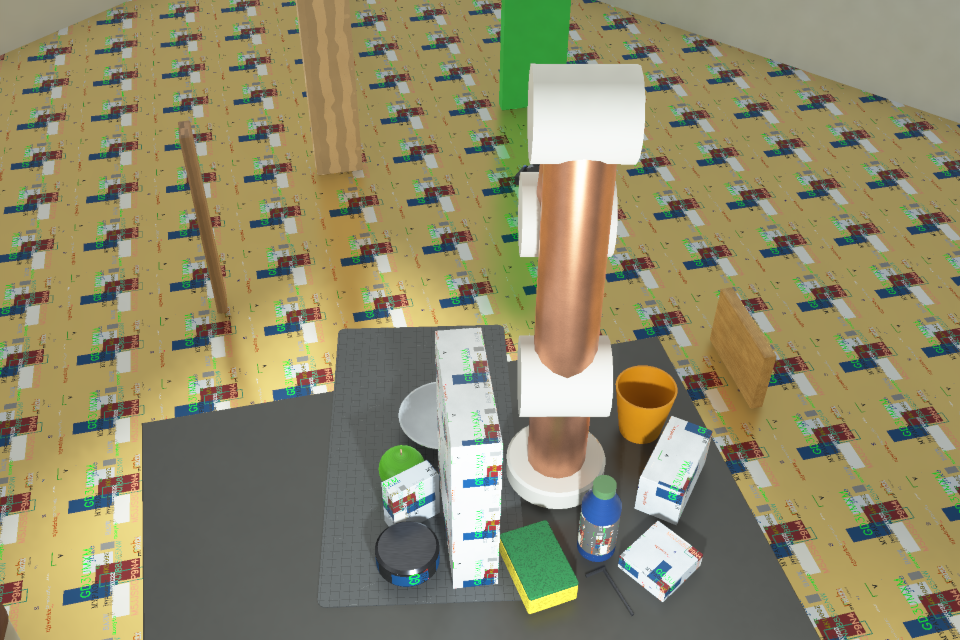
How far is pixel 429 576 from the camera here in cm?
135.3

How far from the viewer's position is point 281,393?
290.2 centimetres

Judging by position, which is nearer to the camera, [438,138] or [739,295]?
[739,295]

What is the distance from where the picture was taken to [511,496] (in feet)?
4.796

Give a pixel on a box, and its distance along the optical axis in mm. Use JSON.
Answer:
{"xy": [660, 560], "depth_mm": 1355}

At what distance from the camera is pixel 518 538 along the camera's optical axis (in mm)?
1365

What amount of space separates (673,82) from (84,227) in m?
2.332

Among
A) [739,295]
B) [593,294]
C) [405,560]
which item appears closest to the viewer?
[593,294]

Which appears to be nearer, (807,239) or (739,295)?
(739,295)

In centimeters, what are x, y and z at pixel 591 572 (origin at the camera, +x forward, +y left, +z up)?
(136.8, -14.8, -33.5)

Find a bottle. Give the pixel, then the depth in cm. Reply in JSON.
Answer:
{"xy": [599, 520], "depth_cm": 132.3}

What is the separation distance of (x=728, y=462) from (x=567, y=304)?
1.642m

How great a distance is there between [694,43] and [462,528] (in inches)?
142.34

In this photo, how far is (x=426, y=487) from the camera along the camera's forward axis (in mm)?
1384

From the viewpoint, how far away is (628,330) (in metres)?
3.106

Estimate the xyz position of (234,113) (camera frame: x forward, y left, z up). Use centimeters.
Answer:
(398.8, 95.0, 79.9)

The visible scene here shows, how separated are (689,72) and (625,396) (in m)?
3.003

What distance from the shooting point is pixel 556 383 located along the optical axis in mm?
1310

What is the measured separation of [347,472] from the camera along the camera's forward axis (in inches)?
58.70
